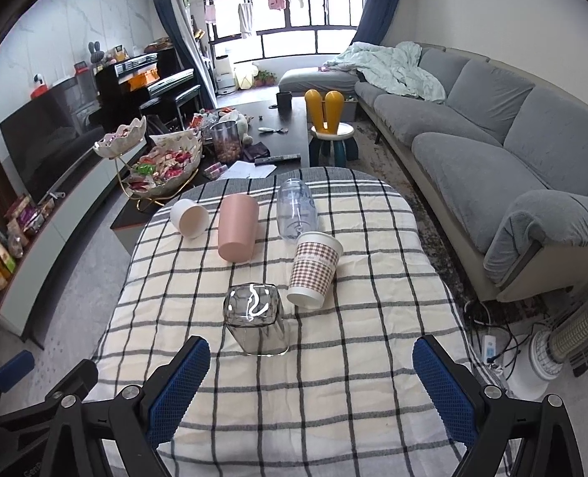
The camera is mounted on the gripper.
What is the depth value of the spot at pixel column 154, row 168?
(1) 195.6 centimeters
(2) 121.1 centimeters
(3) 75.0 centimeters
(4) 315.9 centimeters
3
What is the depth value of the spot at pixel column 139, row 182?
(1) 70.9 centimeters
(2) 41.7 centimeters
1
What is the depth value of the spot at pixel column 198, row 240?
(1) 105.1 centimeters
(2) 48.7 centimeters
2
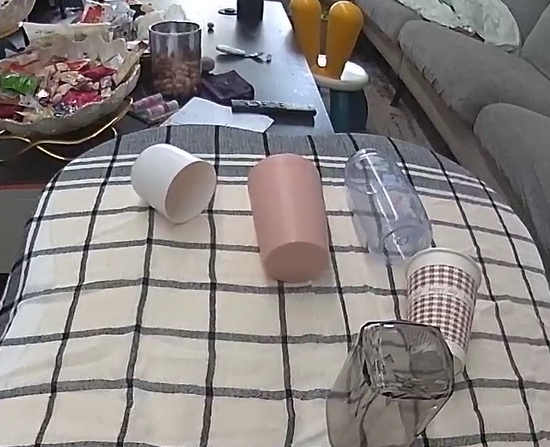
What is the depth value of the spot at pixel column 428, row 257?
(1) 10.2 centimeters
(2) 20.1 centimeters
(3) 39.6 centimeters
(4) 77.8 centimeters
3
What is the depth value of the spot at pixel column 402, row 208?
(1) 21.8 centimeters
(2) 44.5 centimeters
2
What is the depth value of the spot at pixel column 341, row 8?
(1) 61.1 centimeters
(2) 13.4 centimeters
(3) 28.6 centimeters
(4) 130.6 centimeters
4
